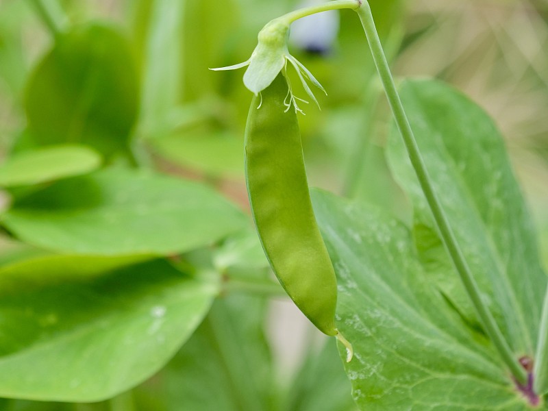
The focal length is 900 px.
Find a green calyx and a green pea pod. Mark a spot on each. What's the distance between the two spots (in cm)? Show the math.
Green calyx: at (275, 63), depth ~ 20.9 cm
Green pea pod: at (286, 207), depth ~ 22.5 cm
Offset across the image ~ 3.4 cm
Depth offset = 22.5 - 20.9 = 1.6 cm
Total distance = sqrt(offset across the image**2 + depth offset**2) = sqrt(3.4**2 + 1.6**2) = 3.8 cm
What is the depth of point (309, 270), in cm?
22.7
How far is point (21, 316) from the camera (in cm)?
31.9
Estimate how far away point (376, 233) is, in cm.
28.6
